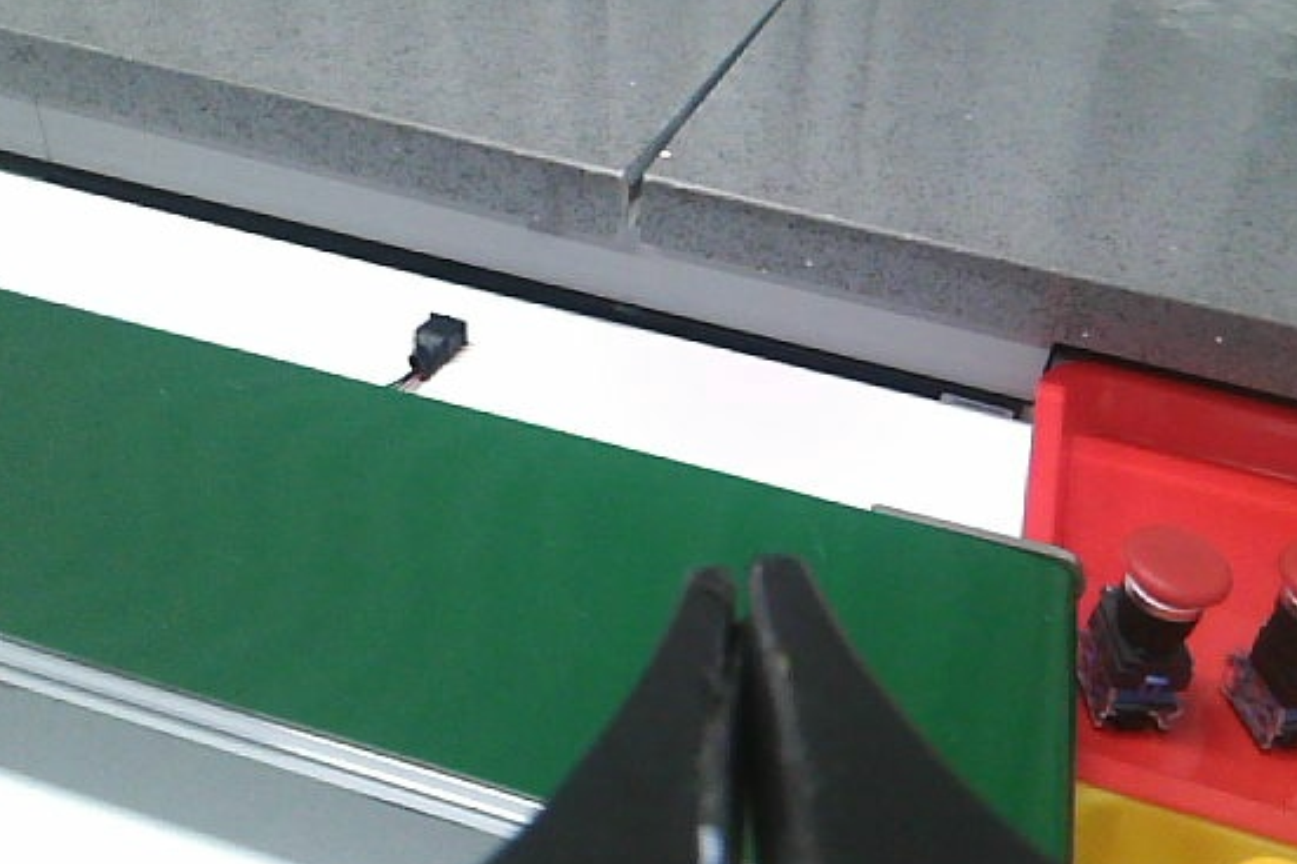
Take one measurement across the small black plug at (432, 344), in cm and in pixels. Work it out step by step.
True span ~ 3.5 cm
Endpoints: (412, 365), (458, 319)
Span in pixels = sqrt((458 - 412)**2 + (365 - 319)**2) = 65 px
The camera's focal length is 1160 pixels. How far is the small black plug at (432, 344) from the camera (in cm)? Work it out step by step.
Depth = focal length * true span / span in pixels = 1160 * 3.5 / 65 = 62.5 cm
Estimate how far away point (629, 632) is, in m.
0.375
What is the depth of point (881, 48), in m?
0.776
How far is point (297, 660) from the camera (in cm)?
35.1
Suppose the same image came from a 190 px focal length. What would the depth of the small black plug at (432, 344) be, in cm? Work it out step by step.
Depth = focal length * true span / span in pixels = 190 * 3.5 / 65 = 10.2 cm
